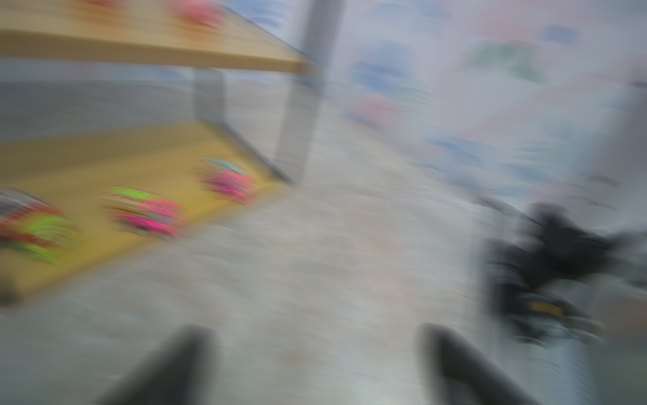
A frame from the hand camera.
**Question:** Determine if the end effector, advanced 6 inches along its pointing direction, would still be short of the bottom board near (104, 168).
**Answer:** yes

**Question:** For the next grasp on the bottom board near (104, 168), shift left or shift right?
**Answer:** left

